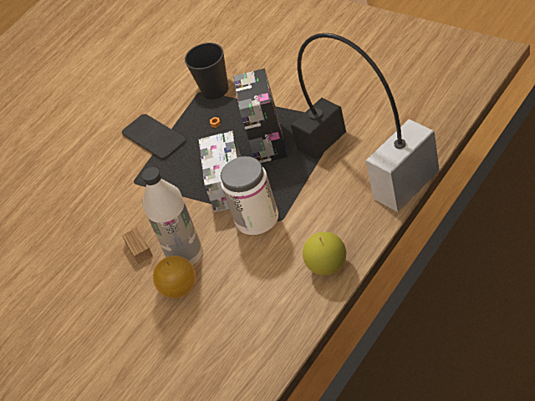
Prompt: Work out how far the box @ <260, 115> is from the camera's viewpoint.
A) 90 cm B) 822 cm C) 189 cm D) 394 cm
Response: C) 189 cm

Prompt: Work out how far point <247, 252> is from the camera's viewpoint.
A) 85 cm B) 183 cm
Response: B) 183 cm

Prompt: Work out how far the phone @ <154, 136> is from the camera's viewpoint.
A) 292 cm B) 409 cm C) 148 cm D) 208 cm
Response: D) 208 cm

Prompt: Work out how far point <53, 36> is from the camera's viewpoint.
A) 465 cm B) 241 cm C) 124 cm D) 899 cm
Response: B) 241 cm

